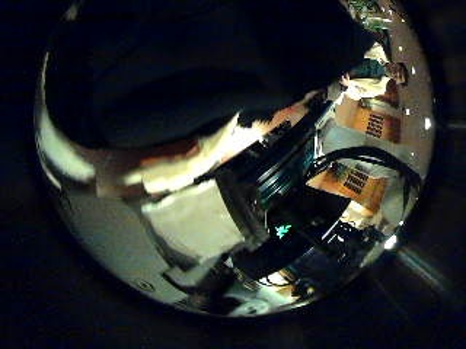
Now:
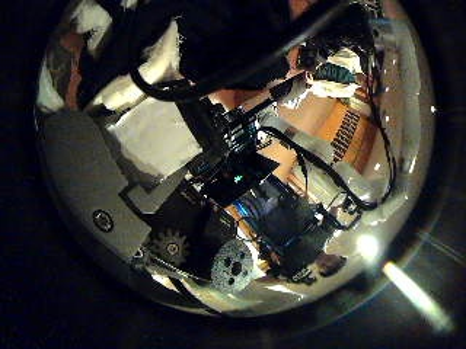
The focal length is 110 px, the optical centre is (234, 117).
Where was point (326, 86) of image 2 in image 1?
[360, 84]
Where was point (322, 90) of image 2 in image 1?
[357, 91]
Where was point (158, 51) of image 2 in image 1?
moved
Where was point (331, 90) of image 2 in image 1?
[365, 89]
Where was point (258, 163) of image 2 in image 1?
[315, 203]
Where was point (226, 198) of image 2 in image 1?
[266, 264]
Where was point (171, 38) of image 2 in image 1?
moved
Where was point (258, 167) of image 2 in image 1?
[316, 212]
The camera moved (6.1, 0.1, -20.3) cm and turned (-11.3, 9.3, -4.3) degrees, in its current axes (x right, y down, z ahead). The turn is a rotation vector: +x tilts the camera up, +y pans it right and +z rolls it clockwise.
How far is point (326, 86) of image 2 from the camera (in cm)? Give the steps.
Same point in image 1: (360, 84)
Lens distortion: too large to triangulate
Depth ≈ 80.9 cm
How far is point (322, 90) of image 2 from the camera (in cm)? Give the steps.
Same point in image 1: (357, 91)
Lens distortion: too large to triangulate
Depth ≈ 87.4 cm
